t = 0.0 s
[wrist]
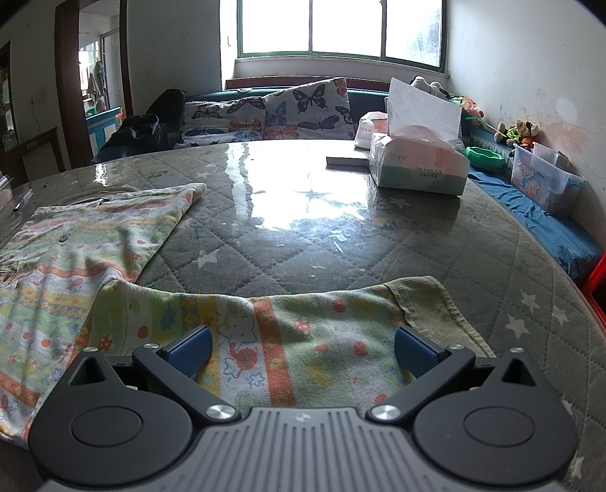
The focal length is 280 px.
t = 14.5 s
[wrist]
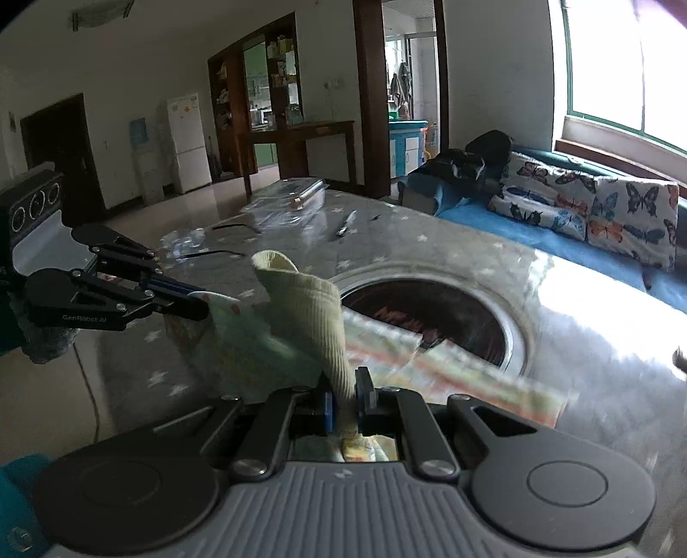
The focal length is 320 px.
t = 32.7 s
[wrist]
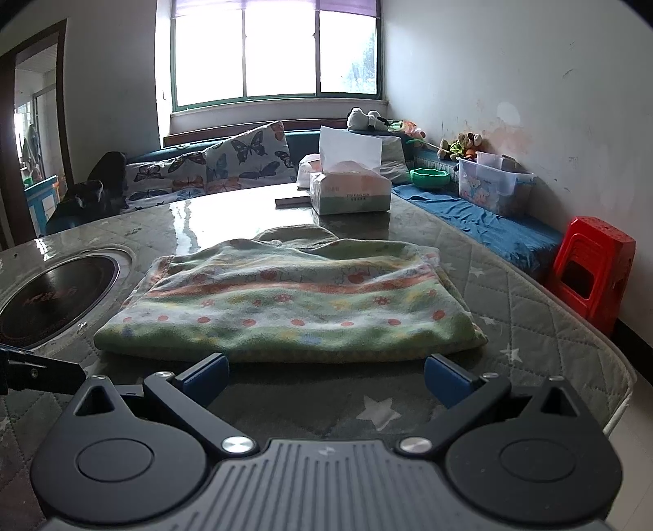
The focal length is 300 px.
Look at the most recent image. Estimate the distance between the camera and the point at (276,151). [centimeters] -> 187.1 centimeters from the camera.
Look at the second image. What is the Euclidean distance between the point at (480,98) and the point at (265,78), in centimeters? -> Close to 344.6 centimeters.
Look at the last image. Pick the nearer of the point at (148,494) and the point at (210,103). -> The point at (148,494) is the nearer one.
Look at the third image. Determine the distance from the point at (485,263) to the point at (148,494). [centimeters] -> Somewhere around 38.3 centimeters.
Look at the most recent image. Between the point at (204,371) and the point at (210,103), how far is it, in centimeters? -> I'd say 299.2 centimeters.
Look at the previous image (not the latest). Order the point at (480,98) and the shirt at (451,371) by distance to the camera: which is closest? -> Closer: the shirt at (451,371)
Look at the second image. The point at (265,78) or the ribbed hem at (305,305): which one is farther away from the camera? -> Looks like the point at (265,78).
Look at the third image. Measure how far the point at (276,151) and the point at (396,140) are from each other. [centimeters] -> Straight line: 91.2 centimeters.
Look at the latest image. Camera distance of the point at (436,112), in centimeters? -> Approximately 204.1 centimeters.
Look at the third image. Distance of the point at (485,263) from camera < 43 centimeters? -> Yes
